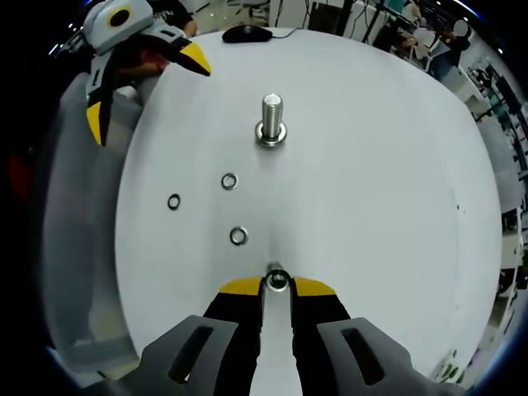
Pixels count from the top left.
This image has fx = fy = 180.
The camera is 17.8cm above the table.
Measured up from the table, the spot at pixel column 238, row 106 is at 0.0cm.
